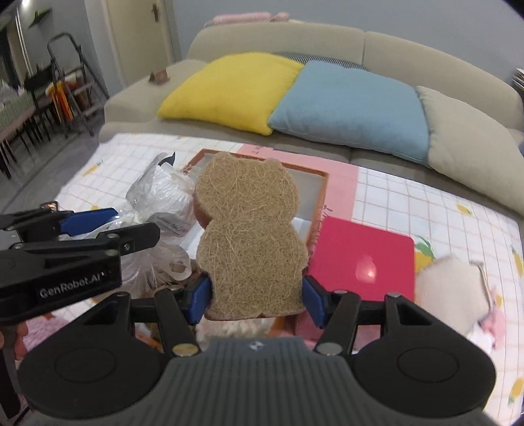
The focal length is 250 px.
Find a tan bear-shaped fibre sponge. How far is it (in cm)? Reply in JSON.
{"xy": [251, 236], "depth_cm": 13.6}
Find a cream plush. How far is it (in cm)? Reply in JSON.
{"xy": [449, 292], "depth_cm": 26.0}
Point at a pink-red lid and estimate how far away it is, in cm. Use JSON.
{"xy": [360, 262], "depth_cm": 23.7}
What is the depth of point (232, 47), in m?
1.066
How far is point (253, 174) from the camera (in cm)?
14.3
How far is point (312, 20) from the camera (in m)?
0.959
